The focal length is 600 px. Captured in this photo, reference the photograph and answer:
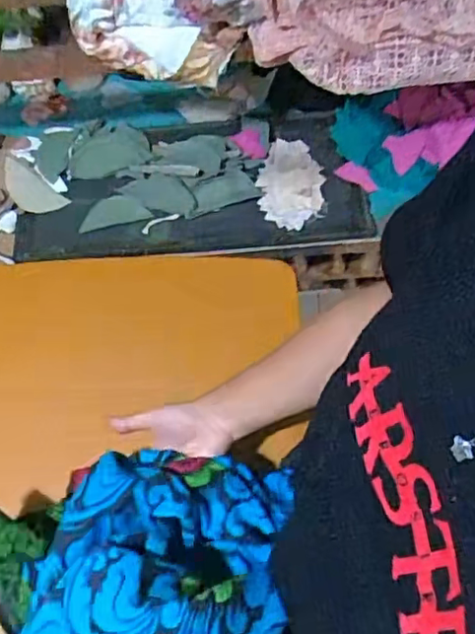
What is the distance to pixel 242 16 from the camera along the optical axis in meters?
0.643

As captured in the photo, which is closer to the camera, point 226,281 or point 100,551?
point 100,551

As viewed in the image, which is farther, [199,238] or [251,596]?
[199,238]

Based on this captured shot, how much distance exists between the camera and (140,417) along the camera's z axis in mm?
580

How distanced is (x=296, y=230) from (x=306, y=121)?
199mm

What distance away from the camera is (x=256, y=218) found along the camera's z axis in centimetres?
86.8

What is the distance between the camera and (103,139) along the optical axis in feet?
3.169

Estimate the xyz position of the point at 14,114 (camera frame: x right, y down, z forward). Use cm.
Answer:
(-38.0, -34.5, 100.6)

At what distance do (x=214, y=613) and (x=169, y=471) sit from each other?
0.411 ft

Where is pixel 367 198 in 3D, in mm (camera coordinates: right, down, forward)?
(196, -180, 895)

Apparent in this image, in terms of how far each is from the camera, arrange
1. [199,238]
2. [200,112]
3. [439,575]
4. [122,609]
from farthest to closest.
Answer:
[200,112], [199,238], [122,609], [439,575]

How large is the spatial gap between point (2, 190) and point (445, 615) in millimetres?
866

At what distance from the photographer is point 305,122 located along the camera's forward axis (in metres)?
0.939

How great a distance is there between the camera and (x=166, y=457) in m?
0.568

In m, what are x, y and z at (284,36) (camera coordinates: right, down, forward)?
(0.051, -0.307, 0.640)

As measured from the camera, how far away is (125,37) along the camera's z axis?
65.0 centimetres

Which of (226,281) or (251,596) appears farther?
(226,281)

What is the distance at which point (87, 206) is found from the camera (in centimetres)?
90.7

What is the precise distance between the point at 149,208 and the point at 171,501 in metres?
0.494

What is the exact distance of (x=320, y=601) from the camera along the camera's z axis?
583 mm

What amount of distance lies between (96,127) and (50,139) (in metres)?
0.076

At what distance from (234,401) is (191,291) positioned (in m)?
0.256

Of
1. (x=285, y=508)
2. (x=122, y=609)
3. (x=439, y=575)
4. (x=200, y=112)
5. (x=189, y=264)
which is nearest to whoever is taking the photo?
(x=439, y=575)
